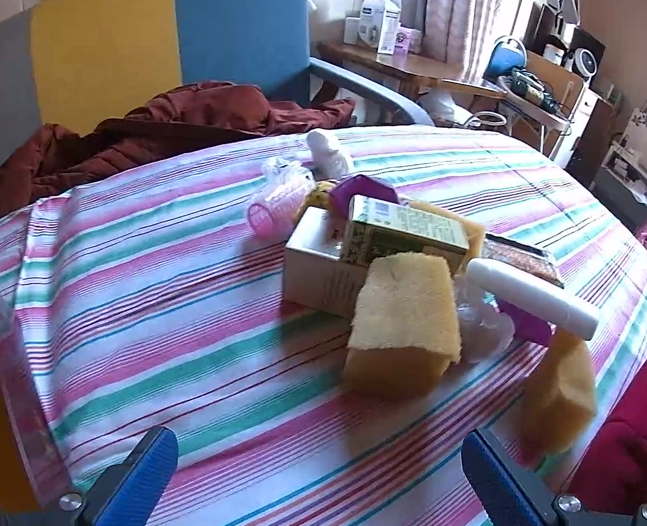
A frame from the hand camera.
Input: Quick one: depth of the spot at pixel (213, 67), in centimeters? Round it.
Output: 77 cm
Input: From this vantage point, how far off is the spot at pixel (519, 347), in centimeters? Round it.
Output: 24 cm
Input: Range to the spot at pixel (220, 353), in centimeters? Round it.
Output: 21 cm
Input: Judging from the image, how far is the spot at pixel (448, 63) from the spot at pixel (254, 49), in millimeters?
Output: 931 mm
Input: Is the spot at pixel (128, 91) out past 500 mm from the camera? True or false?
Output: true
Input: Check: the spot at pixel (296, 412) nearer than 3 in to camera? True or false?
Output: false
